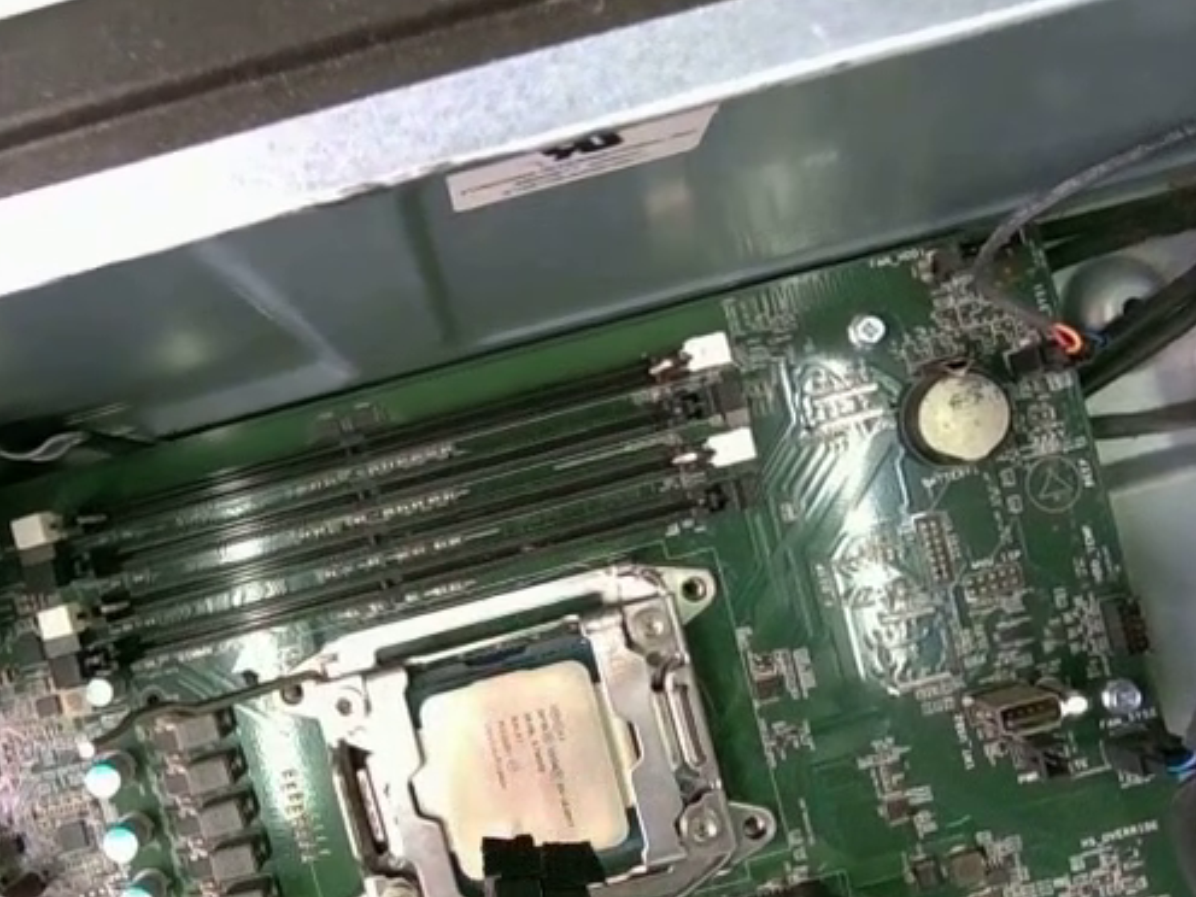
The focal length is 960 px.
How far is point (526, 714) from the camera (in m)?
0.209
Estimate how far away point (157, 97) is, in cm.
6.7
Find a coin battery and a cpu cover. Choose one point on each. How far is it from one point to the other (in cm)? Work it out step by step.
Coin battery: pixel (958, 413), depth ≈ 20.8 cm
Cpu cover: pixel (681, 717), depth ≈ 21.0 cm
Difference in the image plane ≈ 9.0 cm
Depth difference = 21.0 − 20.8 = 0.2 cm
Distance = √(difference in the image plane² + depth difference²) = √(9.0² + 0.2²) = 9.0 cm
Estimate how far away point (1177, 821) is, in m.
0.203
